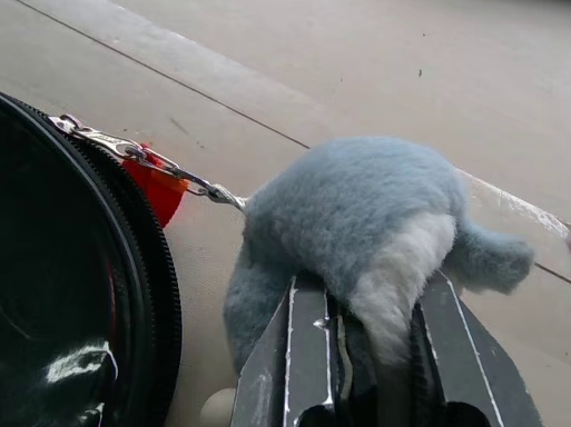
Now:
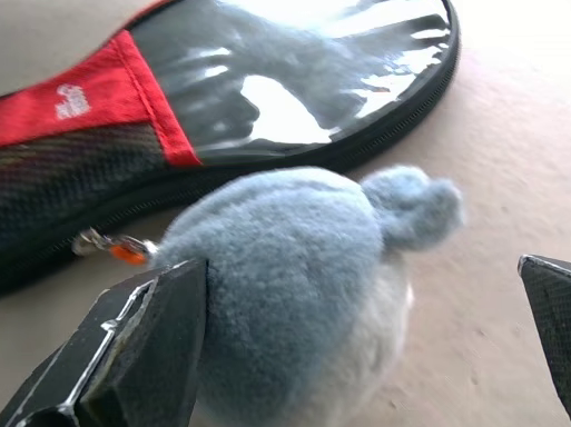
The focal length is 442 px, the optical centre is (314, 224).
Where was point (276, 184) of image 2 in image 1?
moved
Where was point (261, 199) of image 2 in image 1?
moved
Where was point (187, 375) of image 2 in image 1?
on the gripper
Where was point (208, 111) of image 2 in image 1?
out of view
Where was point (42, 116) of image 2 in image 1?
out of view
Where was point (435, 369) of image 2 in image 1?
out of view
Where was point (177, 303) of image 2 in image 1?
on the gripper
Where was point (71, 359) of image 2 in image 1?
on the gripper
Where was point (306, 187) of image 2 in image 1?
moved
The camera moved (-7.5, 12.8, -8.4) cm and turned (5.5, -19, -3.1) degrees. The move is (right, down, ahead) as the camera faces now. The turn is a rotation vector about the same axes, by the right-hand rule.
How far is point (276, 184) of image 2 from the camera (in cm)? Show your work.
Same point in image 1: it moved, so can't triangulate
Depth by eye ≈ 10.7 cm
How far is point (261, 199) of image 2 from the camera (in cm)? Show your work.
Same point in image 1: it moved, so can't triangulate
Depth by eye ≈ 10.3 cm
